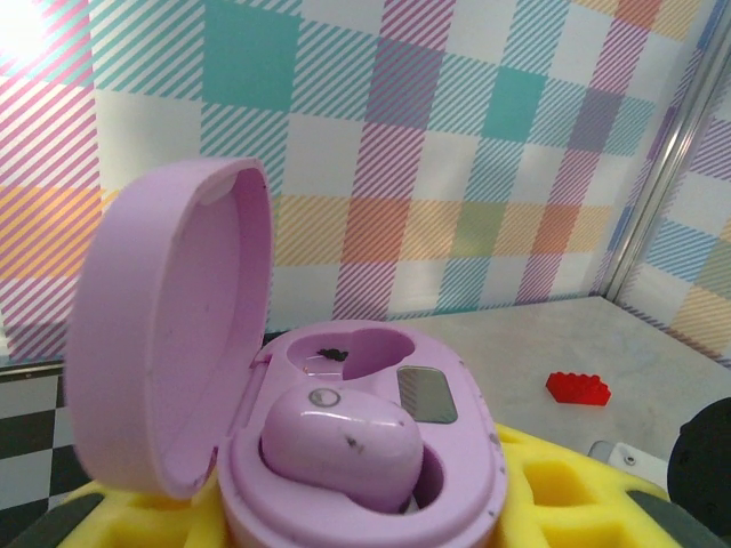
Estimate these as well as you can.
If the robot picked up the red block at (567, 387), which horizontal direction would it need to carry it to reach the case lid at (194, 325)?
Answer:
Left
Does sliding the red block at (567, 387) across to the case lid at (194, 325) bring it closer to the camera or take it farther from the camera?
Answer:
Closer
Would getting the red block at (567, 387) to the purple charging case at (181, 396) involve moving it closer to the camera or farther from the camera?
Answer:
Closer
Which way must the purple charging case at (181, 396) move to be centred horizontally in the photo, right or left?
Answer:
Right
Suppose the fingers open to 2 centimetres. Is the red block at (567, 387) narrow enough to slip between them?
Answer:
No
